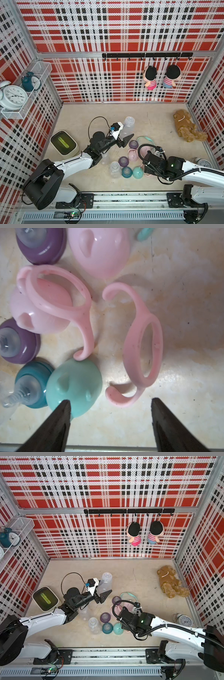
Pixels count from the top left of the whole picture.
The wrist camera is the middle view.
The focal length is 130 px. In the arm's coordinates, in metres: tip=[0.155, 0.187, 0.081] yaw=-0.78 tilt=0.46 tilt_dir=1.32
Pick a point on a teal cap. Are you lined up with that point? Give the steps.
Teal cap: at (74, 385)
Going straight down, the gripper lands at: (124, 374)
Error right in the image ≈ -0.049 m
Error up in the image ≈ -0.002 m
Image right, in the arm's axes = (cos(yaw), sin(yaw)) = (cos(-0.78), sin(-0.78)) = (0.711, -0.703)
Image up, in the arm's axes = (-sin(yaw), cos(yaw)) = (0.703, 0.711)
Move = error right × image right + error up × image up = -0.049 × (0.711, -0.703) + (-0.002) × (0.703, 0.711) = (-0.036, 0.033) m
New position = tip + move = (0.155, 0.187) + (-0.036, 0.033) = (0.119, 0.220) m
Length of the move = √((-0.036)² + 0.033²) = 0.049 m
Lined up (within 0.02 m)? 0.049 ≥ 0.02, so no
